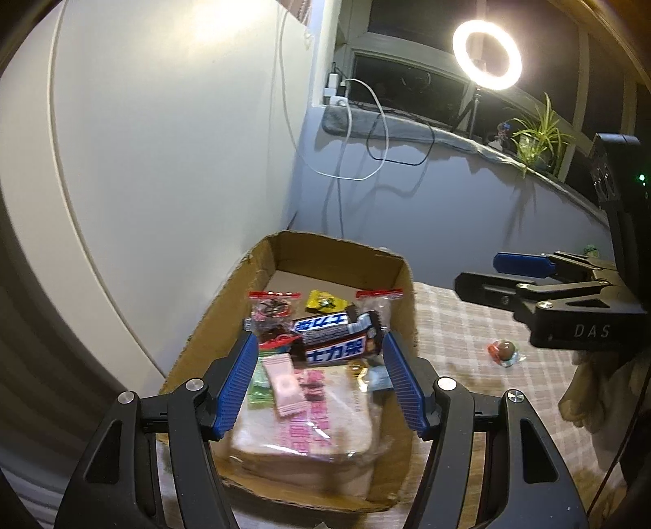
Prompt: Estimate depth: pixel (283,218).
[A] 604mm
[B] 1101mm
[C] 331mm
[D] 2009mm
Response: [A]

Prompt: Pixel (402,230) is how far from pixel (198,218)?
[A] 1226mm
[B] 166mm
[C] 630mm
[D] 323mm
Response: [C]

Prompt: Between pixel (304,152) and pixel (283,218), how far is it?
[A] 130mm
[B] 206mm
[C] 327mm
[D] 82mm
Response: [B]

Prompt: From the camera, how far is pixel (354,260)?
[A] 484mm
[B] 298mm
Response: [B]

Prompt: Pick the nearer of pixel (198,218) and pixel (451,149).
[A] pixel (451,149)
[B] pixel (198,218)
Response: [B]

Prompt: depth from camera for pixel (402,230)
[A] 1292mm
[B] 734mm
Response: [B]

